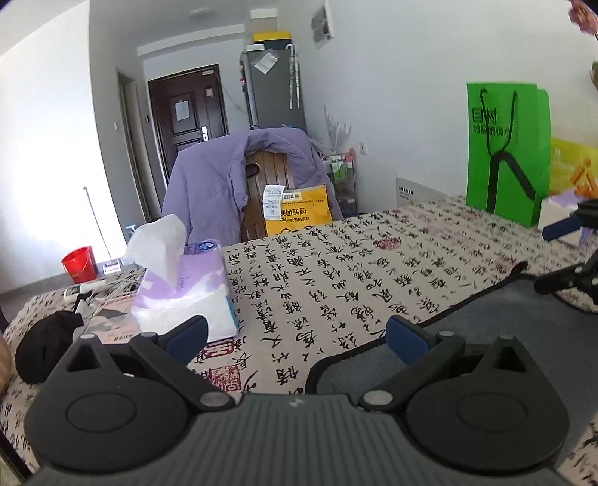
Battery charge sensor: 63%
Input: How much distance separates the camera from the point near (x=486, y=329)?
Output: Its depth is about 213 millimeters.
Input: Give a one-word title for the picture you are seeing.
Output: Tabletop
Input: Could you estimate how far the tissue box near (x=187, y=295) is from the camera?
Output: Looks like 247 millimeters.
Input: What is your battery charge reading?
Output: My battery charge reads 63%.
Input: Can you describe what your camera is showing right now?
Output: I see a table covered with a cloth printed with black characters, holding a pack of tissues, a grey mat, a yellow bag and a green bag, with a purple coat draped over a chair and a dark door behind it.
